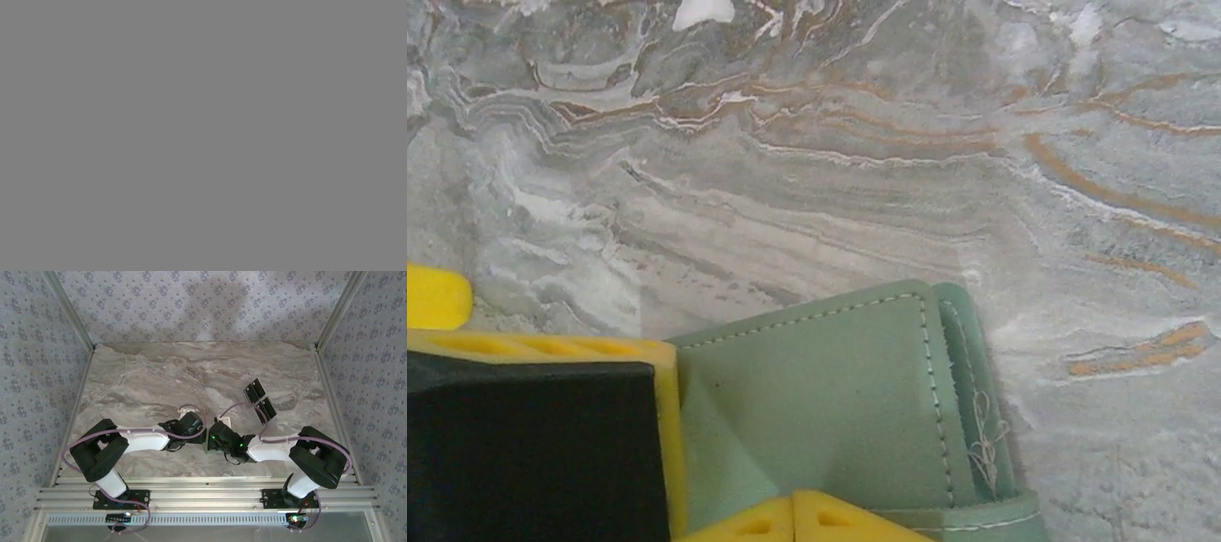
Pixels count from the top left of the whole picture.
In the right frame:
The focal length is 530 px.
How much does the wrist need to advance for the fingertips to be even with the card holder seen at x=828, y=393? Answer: 1.6cm.
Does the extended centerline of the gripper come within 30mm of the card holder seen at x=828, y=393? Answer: Yes.
